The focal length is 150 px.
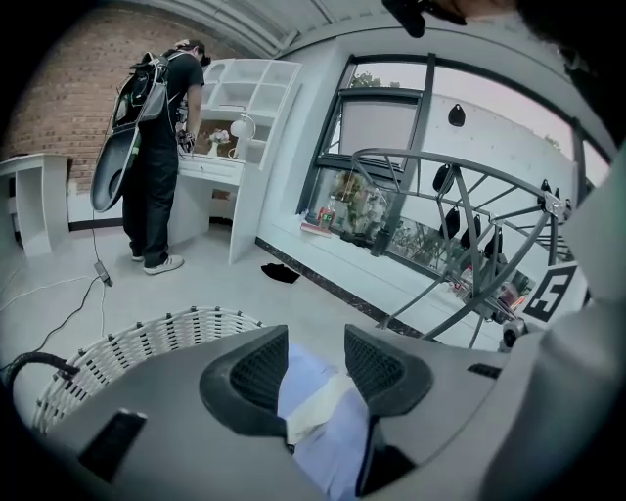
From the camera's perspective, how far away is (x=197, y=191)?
3.647 ft

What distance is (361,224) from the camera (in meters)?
1.41

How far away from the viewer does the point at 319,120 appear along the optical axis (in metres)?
1.20

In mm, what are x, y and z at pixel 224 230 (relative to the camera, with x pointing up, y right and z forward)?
(276, -1153, 1667)

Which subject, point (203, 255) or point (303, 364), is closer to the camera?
point (303, 364)

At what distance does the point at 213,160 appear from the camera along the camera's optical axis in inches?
30.45

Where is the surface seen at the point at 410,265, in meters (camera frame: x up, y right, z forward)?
(-0.107, 0.759, 1.083)

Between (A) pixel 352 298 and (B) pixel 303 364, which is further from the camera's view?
(A) pixel 352 298

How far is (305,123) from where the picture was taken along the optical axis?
1110 mm

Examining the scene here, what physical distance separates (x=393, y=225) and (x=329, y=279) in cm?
67.1

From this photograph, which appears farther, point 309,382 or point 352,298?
point 352,298

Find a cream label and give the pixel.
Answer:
(313, 411)

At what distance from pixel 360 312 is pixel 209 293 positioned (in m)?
0.99

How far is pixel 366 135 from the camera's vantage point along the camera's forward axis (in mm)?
1198

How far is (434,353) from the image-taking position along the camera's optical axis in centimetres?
5.7

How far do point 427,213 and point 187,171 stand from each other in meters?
1.83

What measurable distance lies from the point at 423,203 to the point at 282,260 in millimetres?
1336

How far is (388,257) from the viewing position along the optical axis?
1163 millimetres
